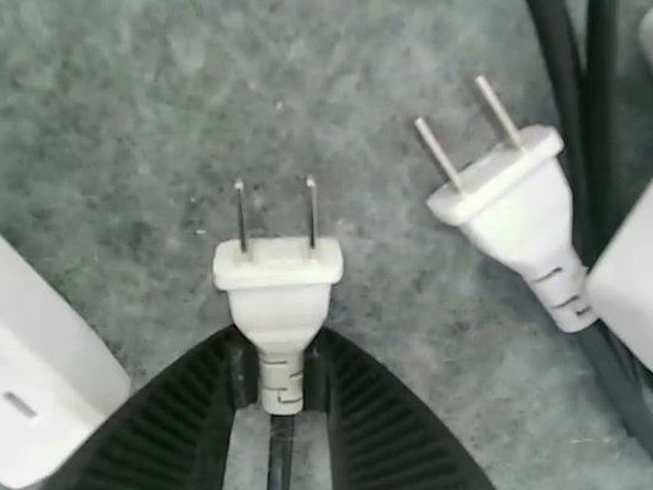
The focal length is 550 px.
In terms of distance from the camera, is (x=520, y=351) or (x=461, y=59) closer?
(x=461, y=59)

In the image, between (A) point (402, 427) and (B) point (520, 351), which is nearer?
(A) point (402, 427)

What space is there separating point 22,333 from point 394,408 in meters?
0.069

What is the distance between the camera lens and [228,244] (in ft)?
0.362

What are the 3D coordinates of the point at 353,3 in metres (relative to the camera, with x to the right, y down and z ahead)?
(0.005, -0.042, 0.097)

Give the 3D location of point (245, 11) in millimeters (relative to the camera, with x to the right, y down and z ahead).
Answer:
(-14, -41, 96)

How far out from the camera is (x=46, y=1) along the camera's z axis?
9.4 cm

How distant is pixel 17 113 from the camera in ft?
0.331

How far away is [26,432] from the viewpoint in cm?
10.4

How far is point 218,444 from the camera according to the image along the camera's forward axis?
101mm

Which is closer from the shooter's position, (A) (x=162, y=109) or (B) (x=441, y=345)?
(A) (x=162, y=109)

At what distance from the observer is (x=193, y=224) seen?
109 millimetres

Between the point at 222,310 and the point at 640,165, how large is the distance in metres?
0.091

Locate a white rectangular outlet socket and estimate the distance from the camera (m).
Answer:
[1,344], 0.096 m

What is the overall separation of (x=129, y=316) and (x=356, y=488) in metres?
0.059

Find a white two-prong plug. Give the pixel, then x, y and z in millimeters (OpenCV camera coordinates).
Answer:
[278, 278], at (-9, 7, 107)

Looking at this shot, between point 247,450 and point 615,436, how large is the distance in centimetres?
8.8

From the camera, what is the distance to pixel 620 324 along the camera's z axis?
10.6cm

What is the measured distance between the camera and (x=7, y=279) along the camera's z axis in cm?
10.1
